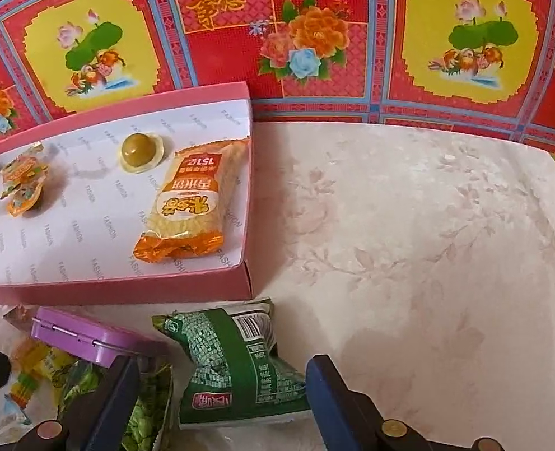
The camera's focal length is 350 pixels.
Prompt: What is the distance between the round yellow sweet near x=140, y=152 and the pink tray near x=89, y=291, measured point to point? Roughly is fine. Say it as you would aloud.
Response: twelve centimetres

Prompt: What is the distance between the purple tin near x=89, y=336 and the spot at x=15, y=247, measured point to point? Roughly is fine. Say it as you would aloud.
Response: sixteen centimetres

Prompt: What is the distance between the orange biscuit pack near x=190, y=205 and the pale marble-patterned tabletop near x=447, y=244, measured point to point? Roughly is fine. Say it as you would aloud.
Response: fifteen centimetres

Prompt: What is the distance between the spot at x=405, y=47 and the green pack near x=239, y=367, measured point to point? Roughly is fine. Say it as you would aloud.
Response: twenty-four centimetres

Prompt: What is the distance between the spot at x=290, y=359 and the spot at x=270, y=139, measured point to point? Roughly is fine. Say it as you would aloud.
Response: seventeen centimetres

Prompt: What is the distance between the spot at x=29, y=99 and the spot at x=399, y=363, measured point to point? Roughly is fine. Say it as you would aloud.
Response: thirty-five centimetres

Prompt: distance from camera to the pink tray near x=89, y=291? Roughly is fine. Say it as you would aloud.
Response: fifteen centimetres

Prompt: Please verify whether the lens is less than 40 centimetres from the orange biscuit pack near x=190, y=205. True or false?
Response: true

